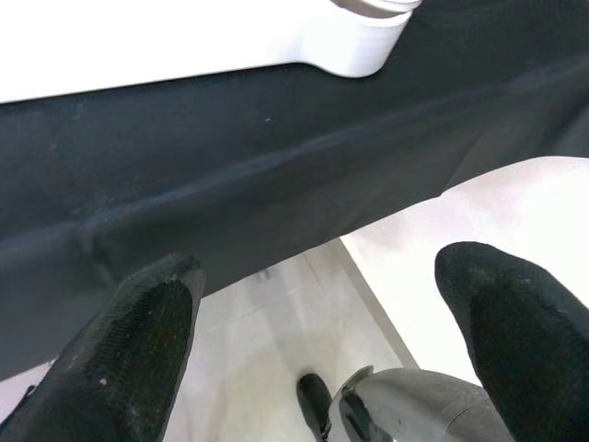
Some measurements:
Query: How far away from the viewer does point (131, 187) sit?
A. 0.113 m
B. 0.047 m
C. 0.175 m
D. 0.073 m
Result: C
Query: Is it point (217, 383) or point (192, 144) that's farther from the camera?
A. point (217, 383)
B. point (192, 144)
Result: A
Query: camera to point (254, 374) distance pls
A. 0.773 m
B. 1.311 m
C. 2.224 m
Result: A
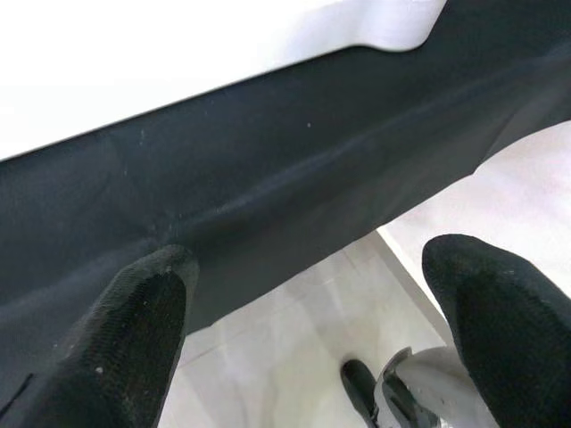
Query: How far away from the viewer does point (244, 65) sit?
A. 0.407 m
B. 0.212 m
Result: B
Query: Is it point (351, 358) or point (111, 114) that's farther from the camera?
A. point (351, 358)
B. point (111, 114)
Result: A
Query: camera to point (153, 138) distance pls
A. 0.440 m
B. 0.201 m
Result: B
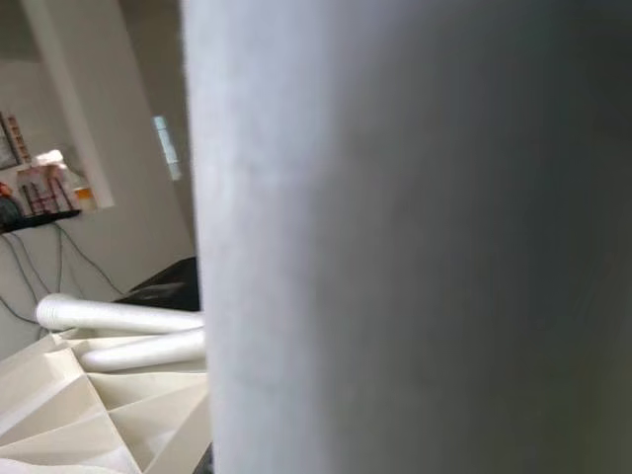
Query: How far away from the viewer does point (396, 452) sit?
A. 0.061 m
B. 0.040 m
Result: A
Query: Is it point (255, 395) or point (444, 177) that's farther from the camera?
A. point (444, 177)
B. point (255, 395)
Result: B
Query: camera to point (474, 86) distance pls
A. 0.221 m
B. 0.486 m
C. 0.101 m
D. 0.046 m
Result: D
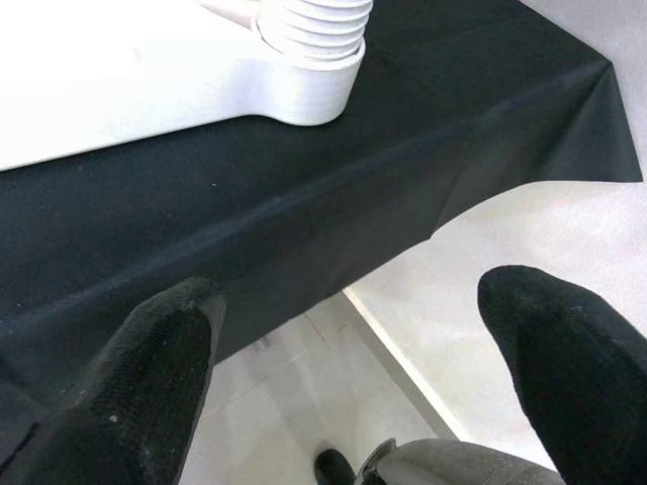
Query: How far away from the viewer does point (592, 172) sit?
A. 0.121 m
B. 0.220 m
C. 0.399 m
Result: C
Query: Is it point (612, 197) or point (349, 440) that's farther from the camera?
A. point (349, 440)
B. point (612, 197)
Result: A
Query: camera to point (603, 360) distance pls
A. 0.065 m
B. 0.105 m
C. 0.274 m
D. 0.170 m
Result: A
